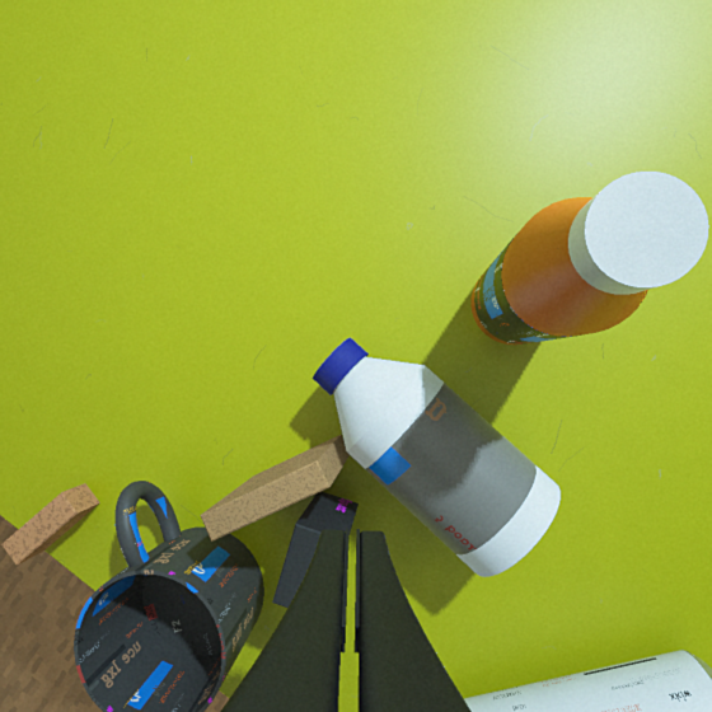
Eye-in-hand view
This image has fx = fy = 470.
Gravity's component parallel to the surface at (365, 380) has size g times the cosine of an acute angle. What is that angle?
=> Approx. 52°
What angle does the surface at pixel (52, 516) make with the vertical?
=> Approx. 90°
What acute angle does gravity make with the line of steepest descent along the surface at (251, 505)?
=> Approx. 90°
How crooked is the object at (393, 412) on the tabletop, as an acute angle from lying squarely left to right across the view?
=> Approx. 42°
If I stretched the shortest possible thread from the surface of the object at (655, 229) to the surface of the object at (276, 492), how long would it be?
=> Approx. 10.2 centimetres
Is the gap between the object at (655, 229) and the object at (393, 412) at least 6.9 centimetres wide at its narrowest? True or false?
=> False
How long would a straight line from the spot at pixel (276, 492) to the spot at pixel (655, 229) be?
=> Approx. 16.9 centimetres
